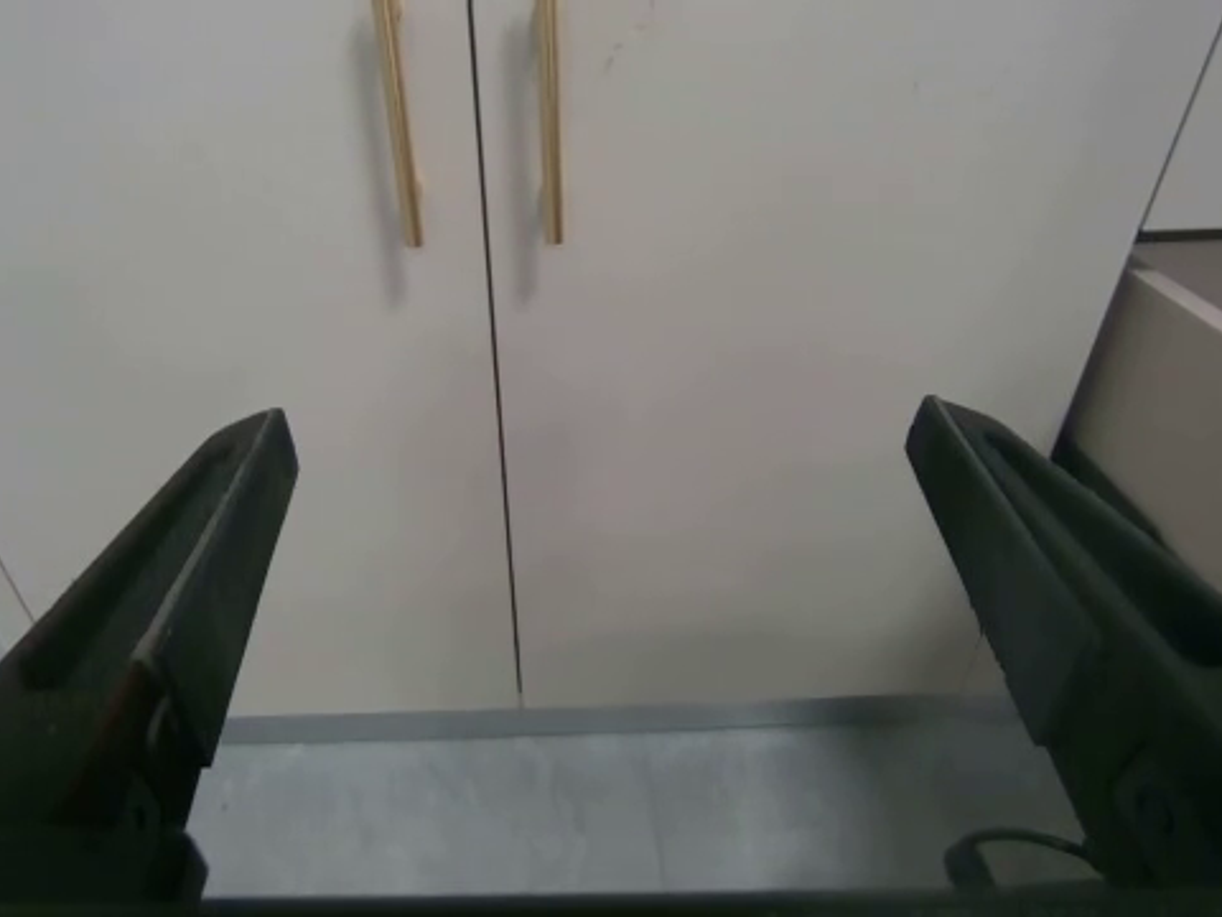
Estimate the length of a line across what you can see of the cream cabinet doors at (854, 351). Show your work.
Real size: about 41.1 cm
Opposite edges: (500, 351), (1085, 351)
Size in pixels = 1085 - 500 = 585 px
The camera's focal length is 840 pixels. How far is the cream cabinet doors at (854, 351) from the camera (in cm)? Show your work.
Depth = focal length * real size / size in pixels = 840 * 41.1 / 585 = 59.0 cm
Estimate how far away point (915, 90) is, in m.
0.475
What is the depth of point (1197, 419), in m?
0.525
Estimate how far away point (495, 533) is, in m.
0.668
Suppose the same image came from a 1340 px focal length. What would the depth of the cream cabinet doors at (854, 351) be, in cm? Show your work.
Depth = focal length * real size / size in pixels = 1340 * 41.1 / 585 = 94.1 cm
